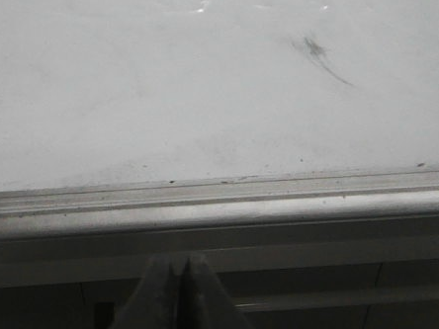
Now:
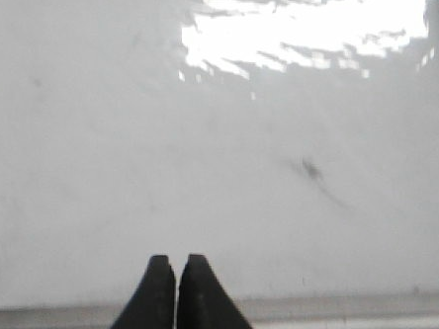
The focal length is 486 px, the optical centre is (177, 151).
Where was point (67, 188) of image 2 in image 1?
[47, 68]
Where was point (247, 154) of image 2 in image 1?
[243, 29]
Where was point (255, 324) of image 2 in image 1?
[251, 205]
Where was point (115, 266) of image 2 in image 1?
[102, 149]
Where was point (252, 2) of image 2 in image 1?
out of view
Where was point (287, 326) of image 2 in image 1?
[284, 206]
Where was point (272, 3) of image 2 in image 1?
out of view
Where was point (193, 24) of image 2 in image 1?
out of view
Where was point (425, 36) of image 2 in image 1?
out of view
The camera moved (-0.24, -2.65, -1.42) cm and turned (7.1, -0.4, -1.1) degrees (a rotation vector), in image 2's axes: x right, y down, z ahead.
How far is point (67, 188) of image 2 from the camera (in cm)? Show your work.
Match in image 1: (47, 68)
Lens distortion: small
With the camera's turn undone = (47, 68) rotated by (-7.1, 0.4, 1.1) degrees = (53, 127)
Parallax in y = 127 - 188 = -61 px
Pixels from centre = 127 - 151 = -24 px
Depth = (focal length * move down - pixels from centre * move ahead) / parallax = (486 * (-2.65) - (-24) * (-1.42)) / (-61) = (-1287.9 - 34.08) / (-61) = -1321.98 / (-61) = 21.7 cm
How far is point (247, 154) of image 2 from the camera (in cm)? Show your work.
Match in image 1: (243, 29)
Lens distortion: small
With the camera's turn undone = (243, 29) rotated by (-7.1, 0.4, 1.1) degrees = (247, 93)
Parallax in y = 93 - 154 = -61 px
Pixels from centre = 93 - 151 = -58 px
Depth = (focal length * move down - pixels from centre * move ahead) / parallax = (486 * (-2.65) - (-58) * (-1.42)) / (-61) = (-1287.9 - 82.36) / (-61) = -1370.26 / (-61) = 22.5 cm
